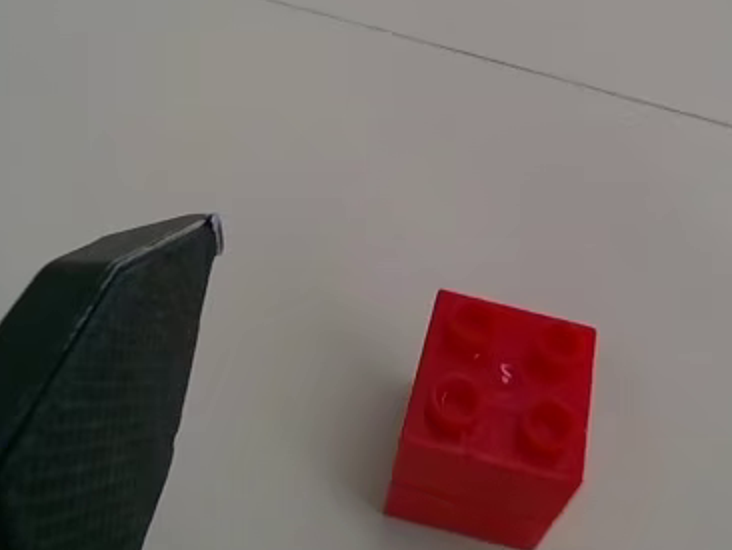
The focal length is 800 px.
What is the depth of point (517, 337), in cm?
14.0
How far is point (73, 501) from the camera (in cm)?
6.3
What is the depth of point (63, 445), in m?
0.062
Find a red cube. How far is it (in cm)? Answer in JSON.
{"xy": [495, 417], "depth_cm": 13.1}
